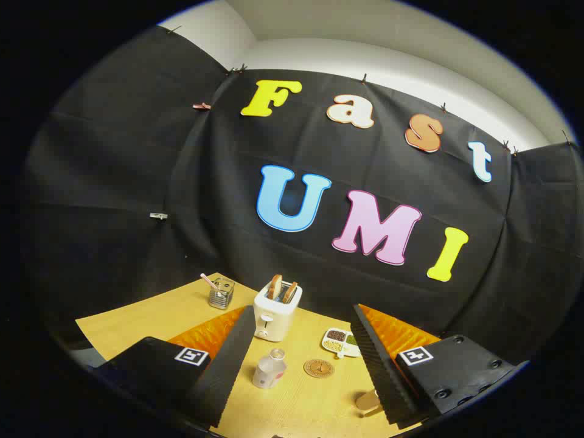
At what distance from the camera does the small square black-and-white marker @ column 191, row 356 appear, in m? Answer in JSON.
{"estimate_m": 0.062}
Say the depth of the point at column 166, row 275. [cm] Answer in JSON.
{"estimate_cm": 89.5}
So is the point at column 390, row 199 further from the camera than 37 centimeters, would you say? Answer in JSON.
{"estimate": true}
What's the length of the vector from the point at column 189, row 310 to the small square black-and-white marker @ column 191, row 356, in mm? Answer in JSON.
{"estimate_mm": 631}
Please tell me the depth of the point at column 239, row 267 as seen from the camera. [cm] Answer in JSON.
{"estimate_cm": 87.0}
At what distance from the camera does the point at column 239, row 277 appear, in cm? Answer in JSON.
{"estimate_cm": 87.4}
